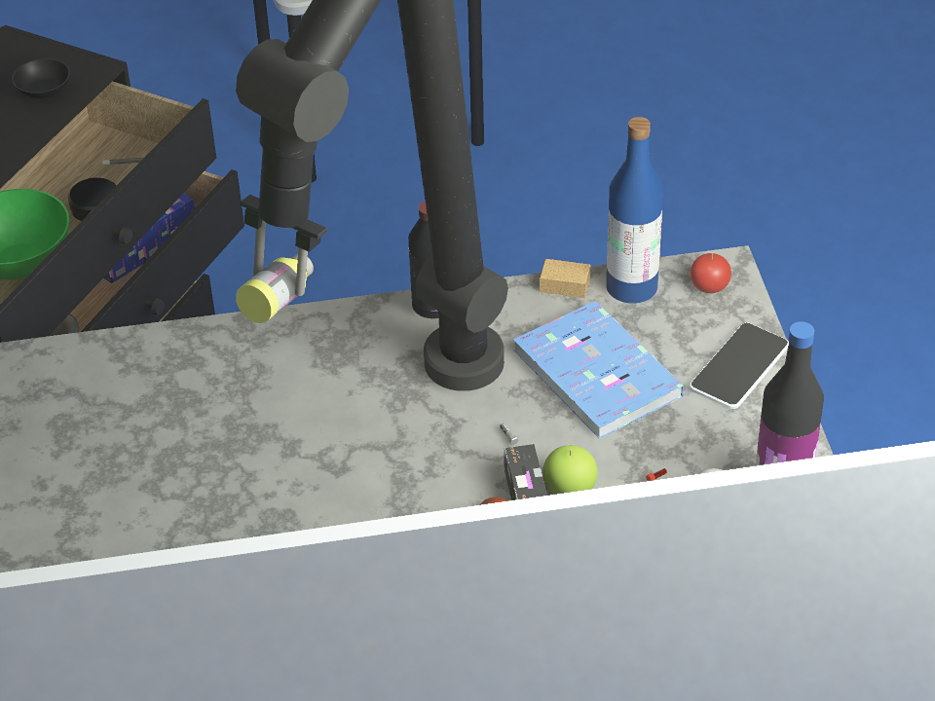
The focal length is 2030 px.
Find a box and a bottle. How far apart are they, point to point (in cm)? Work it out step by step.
Box: pixel (565, 277), depth ≈ 295.8 cm
Bottle: pixel (270, 289), depth ≈ 240.2 cm
Difference in the image plane ≈ 37.8 cm
Depth difference = 295.8 − 240.2 = 55.6 cm
Total distance = √(difference in the image plane² + depth difference²) = √(37.8² + 55.6²) = 67.2 cm
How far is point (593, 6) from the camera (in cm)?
480.5
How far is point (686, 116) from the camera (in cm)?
449.4
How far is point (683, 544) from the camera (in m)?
2.15
